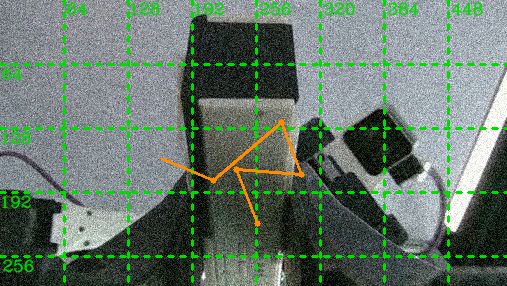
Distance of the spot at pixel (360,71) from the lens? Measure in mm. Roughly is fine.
881 mm

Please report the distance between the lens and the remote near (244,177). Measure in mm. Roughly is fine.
110 mm

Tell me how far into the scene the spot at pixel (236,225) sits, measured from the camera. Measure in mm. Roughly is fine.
124 mm

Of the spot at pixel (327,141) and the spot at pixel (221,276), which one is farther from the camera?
the spot at pixel (327,141)

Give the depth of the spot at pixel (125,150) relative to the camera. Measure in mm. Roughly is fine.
878 mm

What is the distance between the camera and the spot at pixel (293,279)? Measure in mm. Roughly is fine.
114 mm

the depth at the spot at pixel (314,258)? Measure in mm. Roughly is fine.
88 mm

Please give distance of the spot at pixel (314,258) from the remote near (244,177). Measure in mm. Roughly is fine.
29 mm

